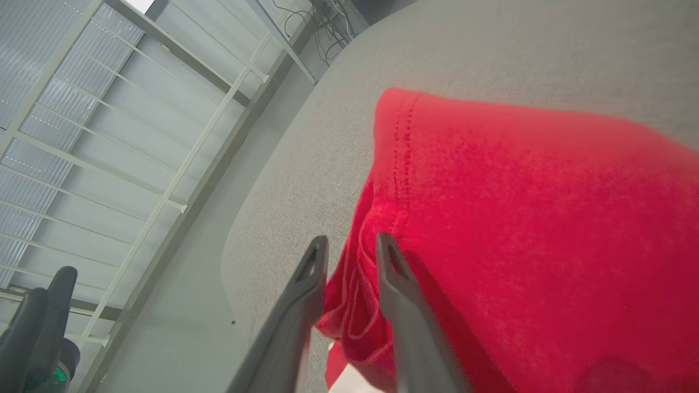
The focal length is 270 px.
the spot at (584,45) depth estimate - 16.1 cm
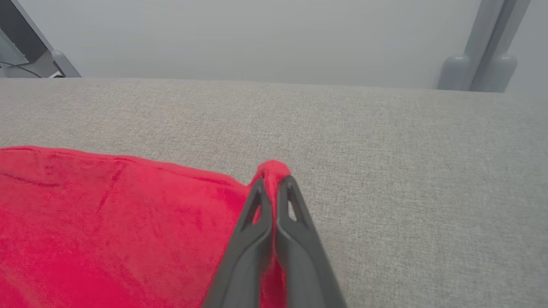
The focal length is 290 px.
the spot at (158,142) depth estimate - 27.4 cm
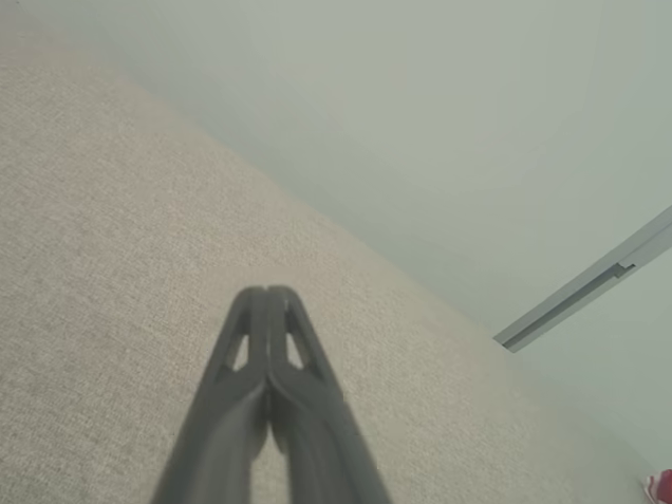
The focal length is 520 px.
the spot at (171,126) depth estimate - 41.2 cm
